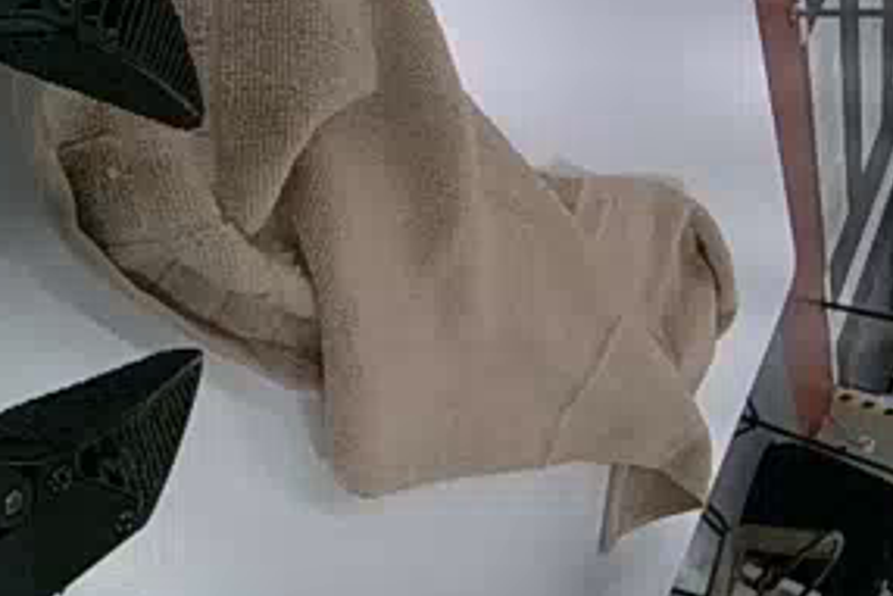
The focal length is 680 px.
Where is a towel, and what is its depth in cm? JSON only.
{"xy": [494, 298], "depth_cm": 34.7}
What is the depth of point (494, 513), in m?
0.440
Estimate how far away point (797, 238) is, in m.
4.188
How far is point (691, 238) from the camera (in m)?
0.553
